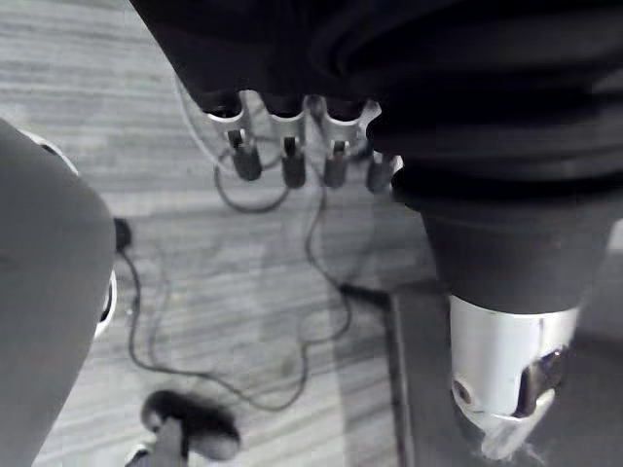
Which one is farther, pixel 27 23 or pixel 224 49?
pixel 27 23

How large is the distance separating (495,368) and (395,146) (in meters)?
0.074

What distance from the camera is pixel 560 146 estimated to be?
1.79 inches

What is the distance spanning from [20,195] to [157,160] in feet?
1.578

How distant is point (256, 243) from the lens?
632 millimetres

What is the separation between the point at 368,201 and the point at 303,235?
7.75 inches

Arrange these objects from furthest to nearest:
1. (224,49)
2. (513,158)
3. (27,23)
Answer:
(27,23)
(224,49)
(513,158)

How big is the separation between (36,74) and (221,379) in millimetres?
654

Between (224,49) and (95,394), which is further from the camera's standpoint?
(95,394)

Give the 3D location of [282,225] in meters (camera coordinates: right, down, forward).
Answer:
(-0.083, -0.040, 0.655)

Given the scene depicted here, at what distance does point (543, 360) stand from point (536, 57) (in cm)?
8.2

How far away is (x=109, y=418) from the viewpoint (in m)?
0.529

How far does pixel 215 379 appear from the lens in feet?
1.959

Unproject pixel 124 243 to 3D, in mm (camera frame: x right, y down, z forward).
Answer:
(-364, 2, 542)

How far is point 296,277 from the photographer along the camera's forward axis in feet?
2.193

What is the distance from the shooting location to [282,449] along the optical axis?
0.656 metres

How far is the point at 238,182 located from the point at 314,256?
0.237m

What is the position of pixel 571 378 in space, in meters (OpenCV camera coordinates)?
(0.217, 0.117, 0.247)

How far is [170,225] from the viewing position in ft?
1.875

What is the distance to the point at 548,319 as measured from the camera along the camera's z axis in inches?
2.90

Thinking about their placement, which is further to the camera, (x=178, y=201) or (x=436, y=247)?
(x=178, y=201)

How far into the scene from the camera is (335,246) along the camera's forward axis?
708 mm

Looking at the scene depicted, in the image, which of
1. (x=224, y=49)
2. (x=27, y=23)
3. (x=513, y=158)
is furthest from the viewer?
(x=27, y=23)
